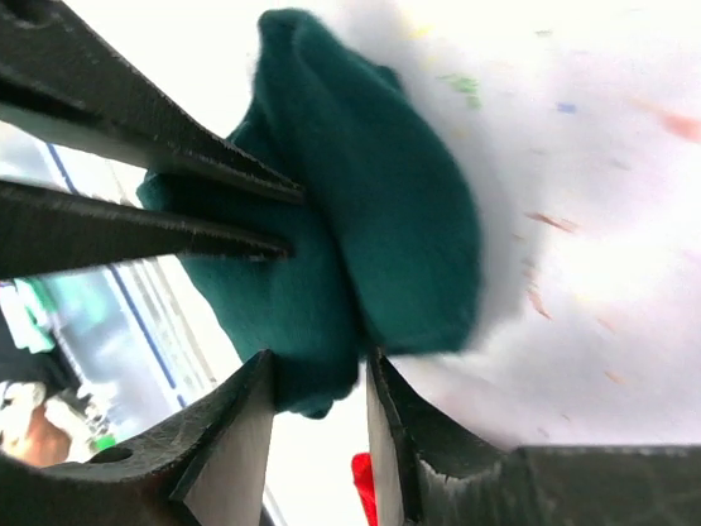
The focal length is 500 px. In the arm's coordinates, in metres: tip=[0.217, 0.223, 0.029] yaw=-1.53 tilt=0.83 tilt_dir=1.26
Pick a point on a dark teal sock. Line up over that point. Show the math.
Dark teal sock: pixel (387, 186)
Going straight down, the gripper lands at: (319, 362)
Offset right in the picture: about 0.015 m
Offset up in the picture: about 0.058 m
Picture right, in the arm's axes = (cos(yaw), sin(yaw)) = (cos(-1.53), sin(-1.53)) = (0.041, -0.999)
Picture up, in the arm's axes = (-sin(yaw), cos(yaw)) = (0.999, 0.041)
Move = offset right * picture right + offset up * picture up = 0.015 * (0.041, -0.999) + 0.058 * (0.999, 0.041) = (0.059, -0.013) m
Goal = tip + move = (0.217, 0.223) + (0.059, -0.013) = (0.276, 0.210) m
Length of the move = sqrt(0.059^2 + (-0.013)^2) = 0.060 m
Lined up to begin with (within 0.02 m)? 0.060 >= 0.02, so no
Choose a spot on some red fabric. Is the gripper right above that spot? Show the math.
Red fabric: pixel (359, 477)
Going straight down, the gripper lands at: (319, 362)
Offset right in the picture: about 0.012 m
Offset up in the picture: about -0.049 m
Picture right, in the arm's axes = (cos(yaw), sin(yaw)) = (cos(-1.53), sin(-1.53)) = (0.041, -0.999)
Picture up, in the arm's axes = (-sin(yaw), cos(yaw)) = (0.999, 0.041)
Move = offset right * picture right + offset up * picture up = 0.012 * (0.041, -0.999) + (-0.049) * (0.999, 0.041) = (-0.048, -0.014) m
Goal = tip + move = (0.217, 0.223) + (-0.048, -0.014) = (0.169, 0.209) m
Length of the move = sqrt((-0.048)^2 + (-0.014)^2) = 0.050 m
Lined up (within 0.02 m)? 0.050 >= 0.02, so no
